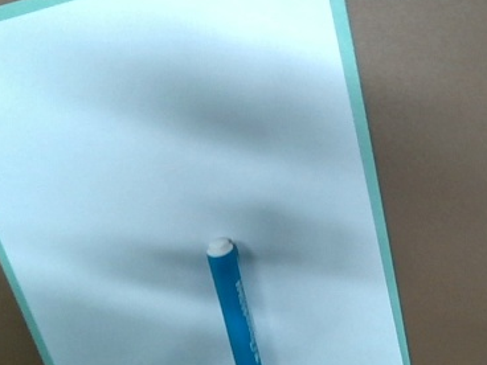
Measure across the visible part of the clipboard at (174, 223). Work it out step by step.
Real span ~ 22.2 cm
Opposite edges: (4, 269), (375, 171)
Span in the image = sqrt((375 - 4)**2 + (269 - 171)**2) = 384 px
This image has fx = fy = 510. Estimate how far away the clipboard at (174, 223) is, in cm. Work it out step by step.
Distance from the camera = focal length * real span / span in the image = 510 * 22.2 / 384 = 29.5 cm
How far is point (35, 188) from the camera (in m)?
0.284
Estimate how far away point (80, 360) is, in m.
0.317
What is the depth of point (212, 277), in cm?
30.2
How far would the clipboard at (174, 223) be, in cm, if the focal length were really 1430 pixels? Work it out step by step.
Distance from the camera = focal length * real span / span in the image = 1430 * 22.2 / 384 = 82.7 cm
